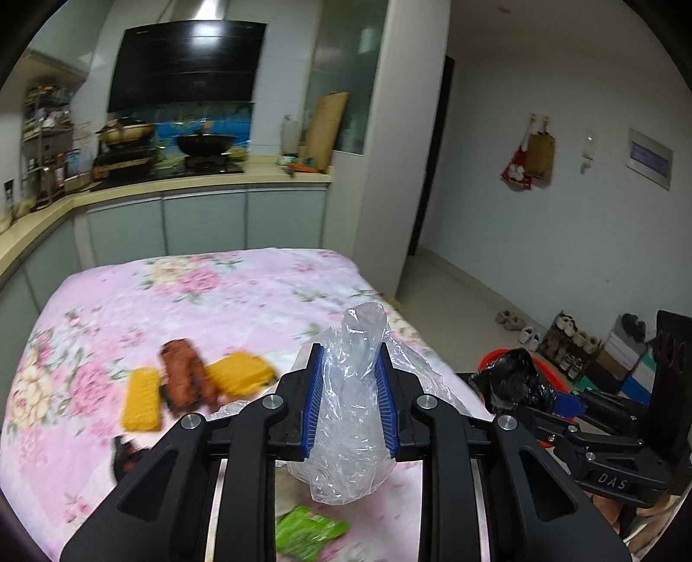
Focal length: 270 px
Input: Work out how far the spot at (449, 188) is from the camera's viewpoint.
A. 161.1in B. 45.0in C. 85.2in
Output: C. 85.2in
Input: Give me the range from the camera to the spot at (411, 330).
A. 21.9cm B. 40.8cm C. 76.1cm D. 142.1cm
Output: B. 40.8cm
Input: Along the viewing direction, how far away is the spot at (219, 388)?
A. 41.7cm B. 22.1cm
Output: B. 22.1cm
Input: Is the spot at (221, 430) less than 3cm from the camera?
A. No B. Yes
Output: A. No
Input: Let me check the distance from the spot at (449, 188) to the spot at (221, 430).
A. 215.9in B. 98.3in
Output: B. 98.3in
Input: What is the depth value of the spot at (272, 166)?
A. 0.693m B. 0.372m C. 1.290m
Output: C. 1.290m
